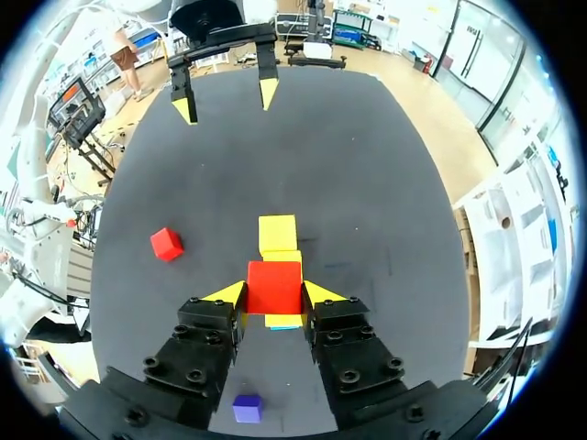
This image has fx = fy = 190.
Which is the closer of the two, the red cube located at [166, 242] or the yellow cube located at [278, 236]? the yellow cube
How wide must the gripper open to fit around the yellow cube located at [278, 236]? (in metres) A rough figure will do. roughly 0.03 m
